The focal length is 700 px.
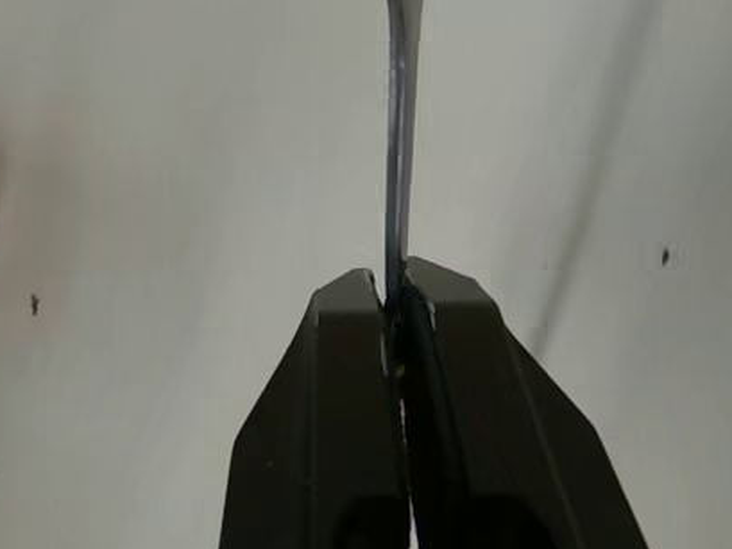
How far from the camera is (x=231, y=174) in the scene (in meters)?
0.193

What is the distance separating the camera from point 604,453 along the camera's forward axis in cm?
6.9

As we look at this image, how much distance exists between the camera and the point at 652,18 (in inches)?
6.14

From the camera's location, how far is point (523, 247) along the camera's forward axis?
6.54 inches

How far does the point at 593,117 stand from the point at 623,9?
0.025m

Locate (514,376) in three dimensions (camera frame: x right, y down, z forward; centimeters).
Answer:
(1.5, 1.0, 7.2)

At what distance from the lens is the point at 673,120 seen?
0.155 m

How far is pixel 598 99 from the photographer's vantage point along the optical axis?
0.160m

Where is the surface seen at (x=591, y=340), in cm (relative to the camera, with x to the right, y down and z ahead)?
(5.0, 1.5, 16.2)

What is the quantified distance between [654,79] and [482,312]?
0.104 m

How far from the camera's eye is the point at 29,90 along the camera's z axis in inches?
8.69

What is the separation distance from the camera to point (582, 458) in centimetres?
6.7

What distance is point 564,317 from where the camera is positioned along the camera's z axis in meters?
0.164

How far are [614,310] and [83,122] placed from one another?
6.44 inches

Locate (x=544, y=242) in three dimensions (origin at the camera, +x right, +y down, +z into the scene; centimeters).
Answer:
(4.1, -0.8, 16.5)

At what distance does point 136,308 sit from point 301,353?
145 mm
